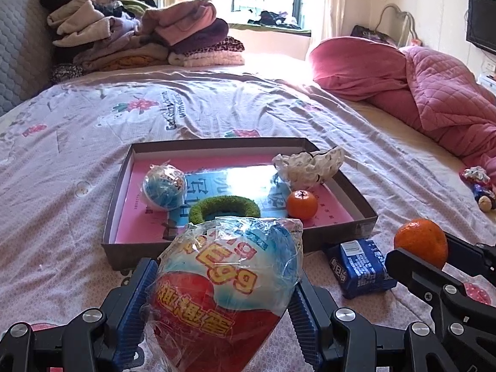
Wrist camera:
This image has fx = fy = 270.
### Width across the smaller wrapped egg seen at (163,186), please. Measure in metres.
It measures about 0.051 m.

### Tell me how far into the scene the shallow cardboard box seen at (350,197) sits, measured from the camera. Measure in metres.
Its depth is about 0.326 m.

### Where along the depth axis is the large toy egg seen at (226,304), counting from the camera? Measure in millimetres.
Roughly 77 mm.

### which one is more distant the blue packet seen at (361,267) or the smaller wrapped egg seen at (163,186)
It's the smaller wrapped egg.

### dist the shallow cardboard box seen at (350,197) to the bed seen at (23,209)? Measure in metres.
It comes to 0.449 m.

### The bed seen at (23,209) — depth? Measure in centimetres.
Approximately 29.3 cm.

